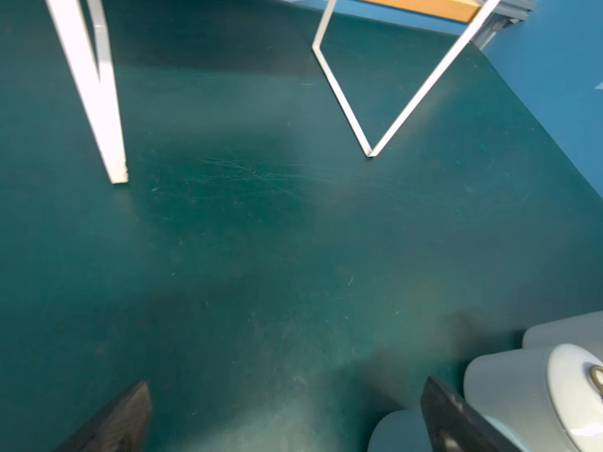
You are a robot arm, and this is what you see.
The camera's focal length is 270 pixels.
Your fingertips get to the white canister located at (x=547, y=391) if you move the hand 7 inches to the right, 3 inches down and 2 inches forward.
